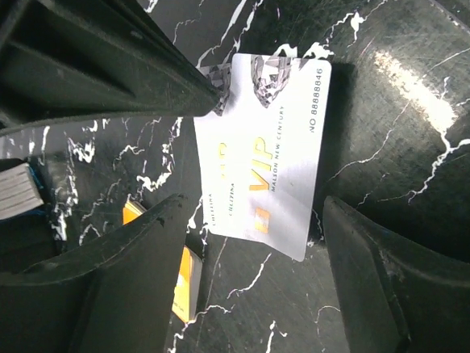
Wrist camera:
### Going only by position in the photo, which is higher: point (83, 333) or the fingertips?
the fingertips

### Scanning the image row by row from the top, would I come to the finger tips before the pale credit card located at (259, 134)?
no

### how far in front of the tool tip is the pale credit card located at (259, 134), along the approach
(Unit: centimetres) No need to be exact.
3 cm

